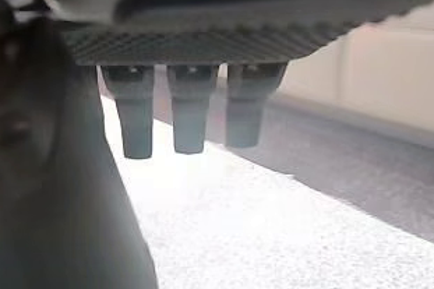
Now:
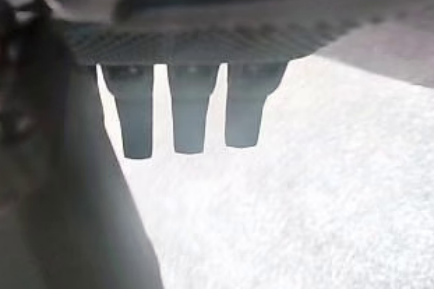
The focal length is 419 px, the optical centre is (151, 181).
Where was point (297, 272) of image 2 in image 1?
out of view
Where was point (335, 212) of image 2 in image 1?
out of view
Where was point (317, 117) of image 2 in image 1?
[318, 260]
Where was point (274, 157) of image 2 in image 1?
out of view
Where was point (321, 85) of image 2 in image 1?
[328, 226]
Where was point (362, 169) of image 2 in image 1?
out of view
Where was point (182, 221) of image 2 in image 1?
out of view
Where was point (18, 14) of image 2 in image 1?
on the gripper
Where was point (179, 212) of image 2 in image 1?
out of view
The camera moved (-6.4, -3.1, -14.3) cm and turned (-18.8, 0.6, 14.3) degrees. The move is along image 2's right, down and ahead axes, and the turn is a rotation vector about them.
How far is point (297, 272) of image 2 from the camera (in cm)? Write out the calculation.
Match in image 1: out of view, so can't triangulate
Estimated depth: about 59.2 cm
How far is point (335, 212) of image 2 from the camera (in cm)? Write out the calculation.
Match in image 1: out of view, so can't triangulate
Estimated depth: about 61.5 cm
